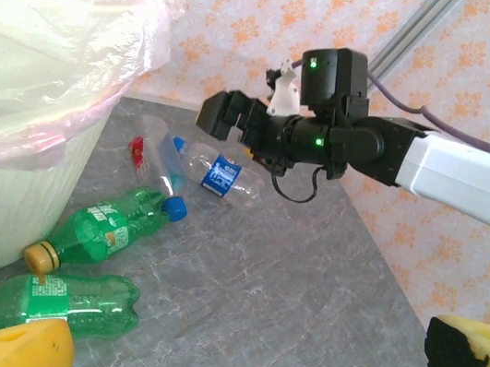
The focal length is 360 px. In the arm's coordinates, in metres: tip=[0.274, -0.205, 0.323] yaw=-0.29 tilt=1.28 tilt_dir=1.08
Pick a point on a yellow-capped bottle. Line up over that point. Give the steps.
Yellow-capped bottle: at (53, 302)
Where the gripper would land: below the picture
Gap right in the picture ≈ -0.037 m
Gap up in the picture ≈ 0.112 m
Picture right, in the arm's axes = (cos(yaw), sin(yaw)) = (cos(-0.29), sin(-0.29)) = (0.958, -0.286)
Picture up, in the arm's axes = (-sin(yaw), cos(yaw)) = (0.286, 0.958)
Move = gap right · picture right + gap up · picture up = -0.037 · (0.958, -0.286) + 0.112 · (0.286, 0.958) = (-0.003, 0.118) m
New position = tip + move = (0.274, -0.205) + (-0.003, 0.118) = (0.271, -0.087) m
Length of the move = √((-0.003)² + 0.118²) = 0.118 m
Lined up already (within 0.02 m)? 0.118 ≥ 0.02, so no
